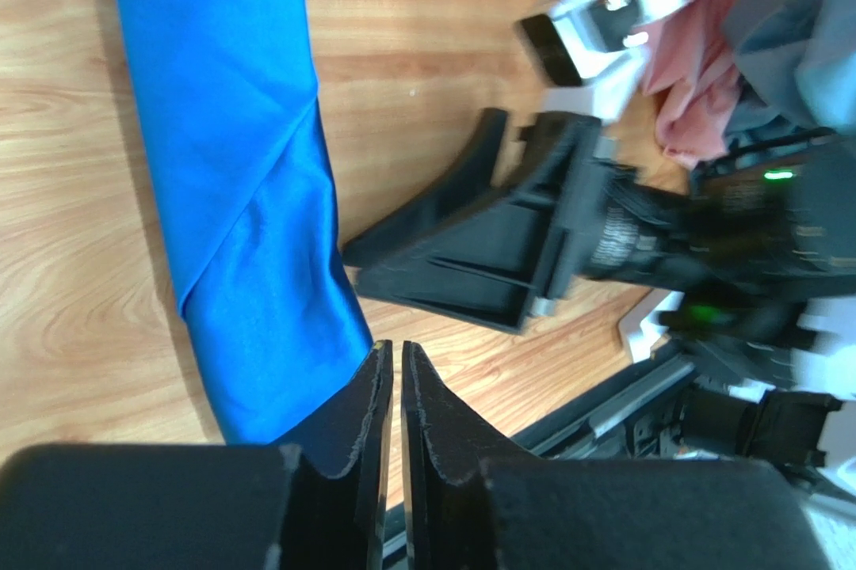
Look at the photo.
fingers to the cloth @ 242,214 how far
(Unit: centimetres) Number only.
12.3
